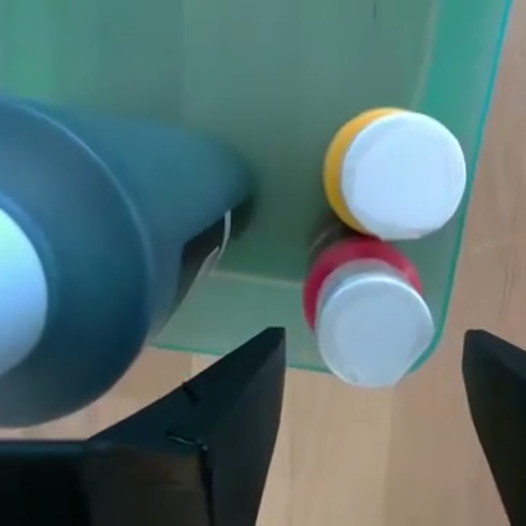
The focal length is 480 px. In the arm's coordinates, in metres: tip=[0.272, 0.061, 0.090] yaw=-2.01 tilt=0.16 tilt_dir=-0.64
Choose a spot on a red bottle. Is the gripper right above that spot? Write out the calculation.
Red bottle: pixel (363, 304)
Spot straight below the gripper: (373, 349)
Gap right in the image ~ -0.002 m
Gap up in the image ~ 0.011 m
Image right, in the arm's axes = (cos(yaw), sin(yaw)) = (cos(-2.01), sin(-2.01)) = (-0.425, -0.905)
Image up, in the arm's axes = (-sin(yaw), cos(yaw)) = (0.905, -0.425)
Move = gap right * image right + gap up * image up = -0.002 * (-0.425, -0.905) + 0.011 * (0.905, -0.425) = (0.011, -0.003) m
New position = tip + move = (0.272, 0.061) + (0.011, -0.003) = (0.283, 0.058) m
Length of the move = sqrt(0.011**2 + (-0.003)**2) = 0.011 m
Lined up (within 0.02 m)? 0.011 < 0.02, so yes
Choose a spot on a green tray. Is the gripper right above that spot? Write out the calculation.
Green tray: pixel (472, 85)
Spot straight below the gripper: (373, 349)
Gap right in the image ~ 0.052 m
Gap up in the image ~ 0.074 m
Image right, in the arm's axes = (cos(yaw), sin(yaw)) = (cos(-2.01), sin(-2.01)) = (-0.425, -0.905)
Image up, in the arm's axes = (-sin(yaw), cos(yaw)) = (0.905, -0.425)
Move = gap right * image right + gap up * image up = 0.052 * (-0.425, -0.905) + 0.074 * (0.905, -0.425) = (0.045, -0.079) m
New position = tip + move = (0.272, 0.061) + (0.045, -0.079) = (0.317, -0.018) m
Length of the move = sqrt(0.045**2 + (-0.079)**2) = 0.091 m
Lined up (within 0.02 m)? 0.091 >= 0.02, so no
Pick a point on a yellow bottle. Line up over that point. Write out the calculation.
Yellow bottle: pixel (397, 172)
Spot straight below the gripper: (373, 349)
Gap right in the image ~ 0.005 m
Gap up in the image ~ 0.040 m
Image right, in the arm's axes = (cos(yaw), sin(yaw)) = (cos(-2.01), sin(-2.01)) = (-0.425, -0.905)
Image up, in the arm's axes = (-sin(yaw), cos(yaw)) = (0.905, -0.425)
Move = gap right * image right + gap up * image up = 0.005 * (-0.425, -0.905) + 0.040 * (0.905, -0.425) = (0.034, -0.022) m
New position = tip + move = (0.272, 0.061) + (0.034, -0.022) = (0.306, 0.039) m
Length of the move = sqrt(0.034**2 + (-0.022)**2) = 0.040 m
Lined up before the move (within 0.02 m)? 0.040 >= 0.02, so no
